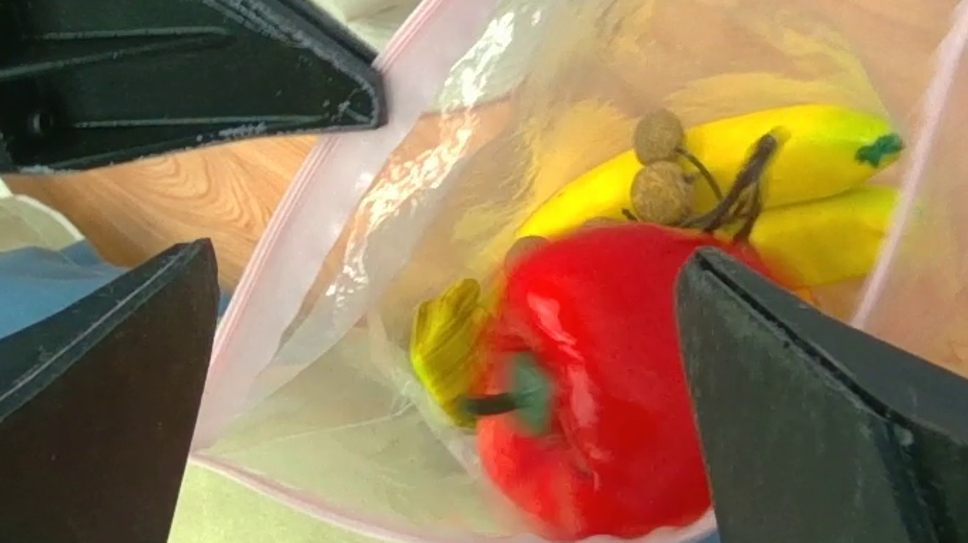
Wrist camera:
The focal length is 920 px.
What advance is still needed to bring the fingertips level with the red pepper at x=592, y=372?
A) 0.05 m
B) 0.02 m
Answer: B
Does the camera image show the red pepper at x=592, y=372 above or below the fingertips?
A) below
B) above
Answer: A
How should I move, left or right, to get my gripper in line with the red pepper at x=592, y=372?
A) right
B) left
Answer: A
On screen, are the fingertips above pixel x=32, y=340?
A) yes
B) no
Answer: A
